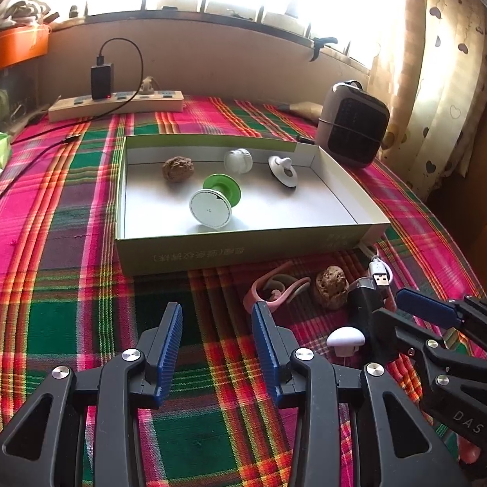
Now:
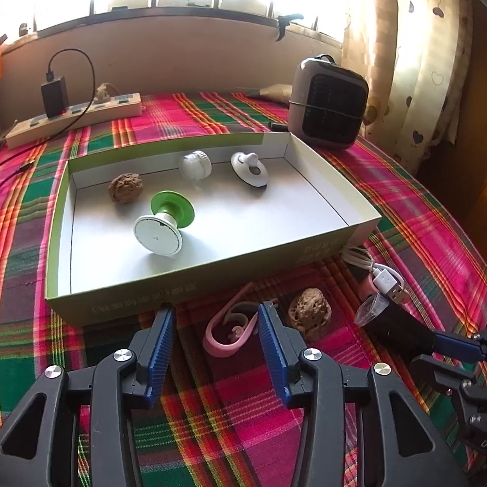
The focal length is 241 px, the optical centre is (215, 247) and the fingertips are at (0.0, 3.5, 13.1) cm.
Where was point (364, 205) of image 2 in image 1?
[377, 213]
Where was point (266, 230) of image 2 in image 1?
[295, 221]
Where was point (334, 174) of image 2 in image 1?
[353, 184]
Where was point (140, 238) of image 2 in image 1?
[193, 210]
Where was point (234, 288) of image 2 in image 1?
[272, 262]
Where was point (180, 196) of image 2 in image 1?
[231, 179]
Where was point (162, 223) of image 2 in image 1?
[218, 197]
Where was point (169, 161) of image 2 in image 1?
[214, 154]
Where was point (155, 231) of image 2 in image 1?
[210, 204]
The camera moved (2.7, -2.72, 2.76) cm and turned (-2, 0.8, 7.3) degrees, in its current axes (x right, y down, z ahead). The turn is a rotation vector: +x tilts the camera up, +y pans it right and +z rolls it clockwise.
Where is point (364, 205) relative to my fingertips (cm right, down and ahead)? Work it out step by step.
Same point in image 1: (377, 213)
Lens distortion: too large to triangulate
Depth ~ 17.8 cm
Right of the camera ~ 12.9 cm
Down from the camera ~ -3.6 cm
From the fingertips = (right, down, depth) - fingertips = (12.9, -3.6, 17.8) - (0.0, 3.5, 13.1) = (12.9, -7.1, 4.7) cm
Would the fingertips close on that exact spot? no
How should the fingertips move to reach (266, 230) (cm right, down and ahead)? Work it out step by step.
Same point in image 1: (295, 221)
Lens distortion: small
Corrected for the turn = (295, 221) rotated by (2, -0.8, -7.3) degrees = (287, 203)
Disparity in y = 203 - 230 = -27 px
Pixels from centre = 203 - 247 = -44 px
Depth = (focal length * move down - pixels from centre * move ahead) / disparity = (241 * (-2.72) - (-44) * 2.76) / (-27) = (-655.52 - (-121.44)) / (-27) = -534.08 / (-27) = 19.8 cm
Right of the camera = (x - centre x) * depth / focal length = (266 - 215) * 19.8 / 241 = 4.2 cm
Down from the camera = (y - centre y) * depth / focal length = (230 - 247) * 19.8 / 241 = -1.4 cm
From the fingertips = (right, down, depth) - fingertips = (4.2, -1.4, 19.8) - (0.0, 3.5, 13.1) = (4.2, -4.9, 6.7) cm
Would the fingertips close on that exact spot? no
